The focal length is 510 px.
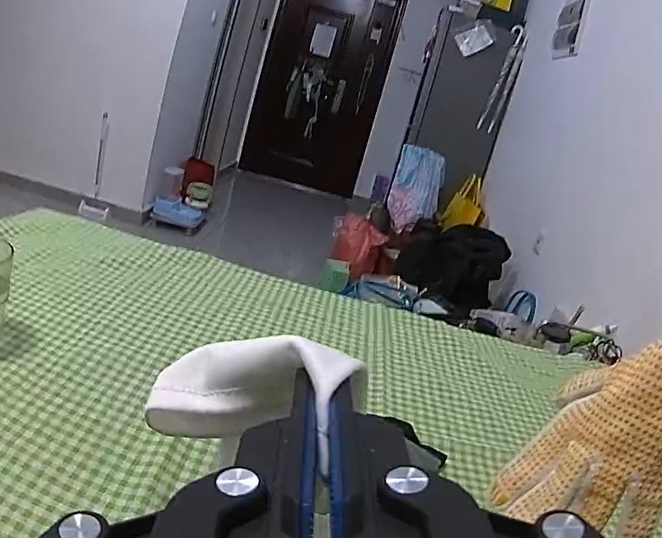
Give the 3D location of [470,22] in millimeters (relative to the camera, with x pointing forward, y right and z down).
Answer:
(2923, 910, -1587)

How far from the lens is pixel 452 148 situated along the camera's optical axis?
3.199 m

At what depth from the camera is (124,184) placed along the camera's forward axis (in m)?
2.891

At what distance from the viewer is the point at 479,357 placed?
78.8cm

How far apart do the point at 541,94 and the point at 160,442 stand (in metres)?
2.639

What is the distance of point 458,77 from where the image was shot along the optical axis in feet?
9.975

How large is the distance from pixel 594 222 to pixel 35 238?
1.681 metres

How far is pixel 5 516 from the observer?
29.1 centimetres

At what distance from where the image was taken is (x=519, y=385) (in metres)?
0.734

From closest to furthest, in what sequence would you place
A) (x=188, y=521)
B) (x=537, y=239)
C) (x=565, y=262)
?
(x=188, y=521) < (x=565, y=262) < (x=537, y=239)

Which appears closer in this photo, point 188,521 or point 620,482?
point 188,521

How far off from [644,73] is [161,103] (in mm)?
2474

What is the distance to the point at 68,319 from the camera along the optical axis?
0.562 m

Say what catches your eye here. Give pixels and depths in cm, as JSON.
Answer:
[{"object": "white cotton glove", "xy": [242, 385], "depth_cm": 13.3}, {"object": "worktop", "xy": [36, 443], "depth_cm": 37.0}, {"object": "yellow dotted work glove", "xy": [613, 435], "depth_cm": 23.0}]

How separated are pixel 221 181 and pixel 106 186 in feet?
5.354

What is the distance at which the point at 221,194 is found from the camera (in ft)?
13.352

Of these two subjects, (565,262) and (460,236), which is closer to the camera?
(565,262)

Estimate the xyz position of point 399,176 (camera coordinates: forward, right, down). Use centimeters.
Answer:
(302.3, 41.5, -55.7)
